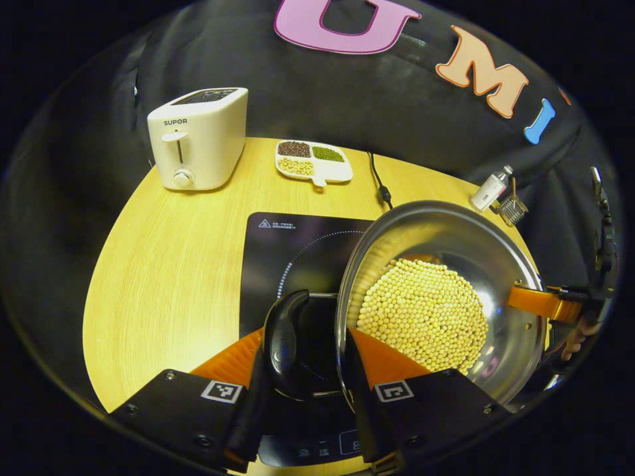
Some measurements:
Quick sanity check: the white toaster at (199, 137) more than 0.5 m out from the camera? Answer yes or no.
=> no
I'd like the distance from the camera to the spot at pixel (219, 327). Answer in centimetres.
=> about 19.0 cm
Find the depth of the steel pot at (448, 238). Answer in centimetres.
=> about 20.6 cm
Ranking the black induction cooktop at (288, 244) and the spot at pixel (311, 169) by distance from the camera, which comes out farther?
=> the spot at pixel (311, 169)
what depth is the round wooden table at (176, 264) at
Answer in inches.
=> about 8.7 in
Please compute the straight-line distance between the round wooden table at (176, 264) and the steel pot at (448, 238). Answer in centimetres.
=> about 32.7 cm
